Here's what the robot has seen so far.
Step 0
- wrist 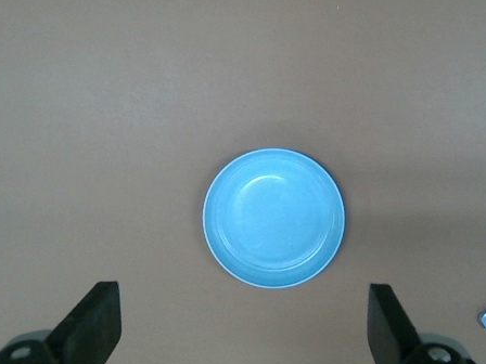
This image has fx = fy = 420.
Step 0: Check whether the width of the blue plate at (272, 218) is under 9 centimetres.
No

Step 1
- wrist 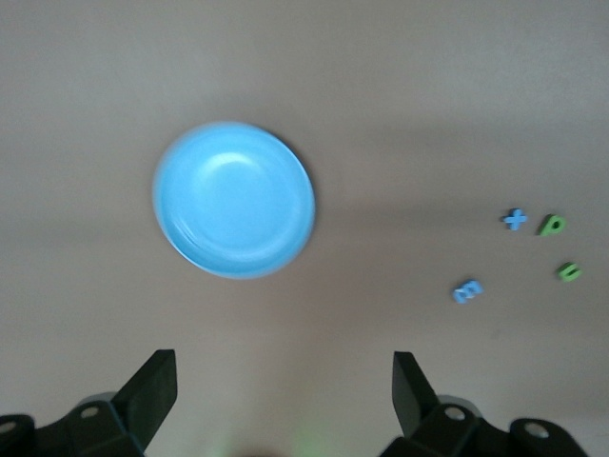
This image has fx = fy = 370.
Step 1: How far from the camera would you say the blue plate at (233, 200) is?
48.7 centimetres

